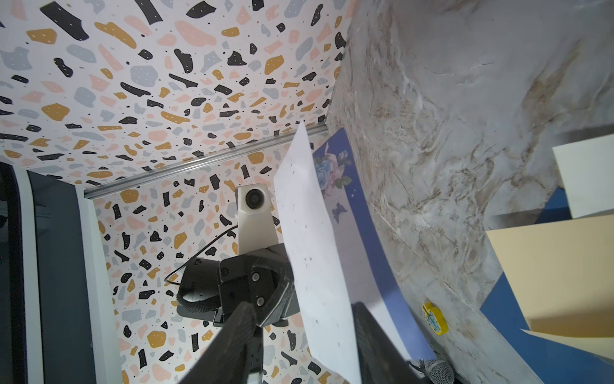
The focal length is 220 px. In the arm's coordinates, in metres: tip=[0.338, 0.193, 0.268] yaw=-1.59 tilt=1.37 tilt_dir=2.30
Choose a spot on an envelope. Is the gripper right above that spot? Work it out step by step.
Envelope: at (555, 258)
Where the gripper would land: right of the picture
Gap right in the picture ≈ 0.031 m, after correcting for the viewing angle (in raw pixels, the point is left of the landing spot)
Gap up in the picture ≈ -0.104 m
Picture right, in the arm's axes = (cos(yaw), sin(yaw)) = (cos(-1.59), sin(-1.59)) = (-0.019, -1.000)
Picture up, in the arm's axes = (-sin(yaw), cos(yaw)) = (1.000, -0.019)
Move = gap right * picture right + gap up * picture up = 0.031 * (-0.019, -1.000) + (-0.104) * (1.000, -0.019) = (-0.105, -0.029) m
Goal = tip + move = (0.338, 0.193) + (-0.105, -0.029) = (0.233, 0.164) m
Distance to move = sqrt((-0.105)^2 + (-0.029)^2) = 0.109 m
Lined up (within 0.02 m)? 0.109 >= 0.02, so no
